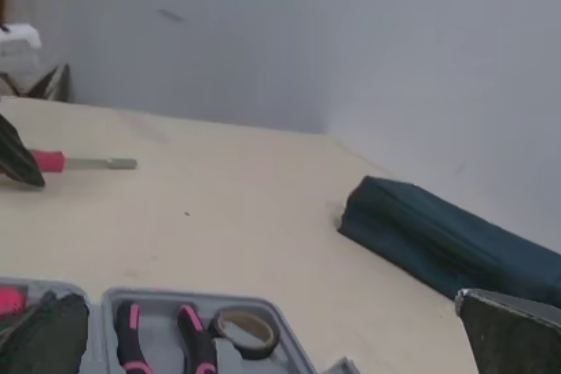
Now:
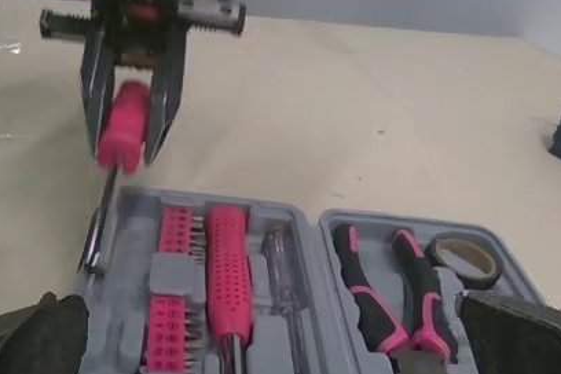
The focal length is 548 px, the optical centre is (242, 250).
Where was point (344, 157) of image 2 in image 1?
[143, 237]
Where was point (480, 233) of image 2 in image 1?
[262, 305]
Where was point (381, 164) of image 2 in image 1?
[180, 244]
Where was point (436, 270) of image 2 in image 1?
[214, 341]
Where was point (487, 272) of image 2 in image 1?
[265, 341]
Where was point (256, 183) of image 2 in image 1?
[45, 264]
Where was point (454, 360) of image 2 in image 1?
out of view
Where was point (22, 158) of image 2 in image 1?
out of view
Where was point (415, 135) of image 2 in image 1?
[217, 217]
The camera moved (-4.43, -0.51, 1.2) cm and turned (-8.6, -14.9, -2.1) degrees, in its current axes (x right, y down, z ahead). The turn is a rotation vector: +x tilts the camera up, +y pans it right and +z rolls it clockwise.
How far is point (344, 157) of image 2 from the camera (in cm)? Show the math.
Match in image 1: (143, 237)
Lens distortion: small
With the camera's turn undone = (143, 237) rotated by (8.6, 14.9, 2.1) degrees = (289, 153)
Parallax in x = 289 - 344 = -55 px
Pixels from centre = 289 - 242 = 47 px
Depth = (focal length × move right - pixels from centre × move ahead) / parallax = (548 × (-4.43) - 47 × 1.2) / (-55) = (-2427.64 - 56.4) / (-55) = -2484.04 / (-55) = 45.2 cm
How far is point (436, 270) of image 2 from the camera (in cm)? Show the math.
Match in image 1: (214, 341)
Lens distortion: small
With the camera's turn undone = (214, 341) rotated by (8.6, 14.9, 2.1) degrees = (356, 260)
Parallax in x = 356 - 436 = -80 px
Pixels from centre = 356 - 242 = 114 px
Depth = (focal length × move right - pixels from centre × move ahead) / parallax = (548 × (-4.43) - 114 × 1.2) / (-80) = (-2427.64 - 136.8) / (-80) = -2564.44 / (-80) = 32.1 cm
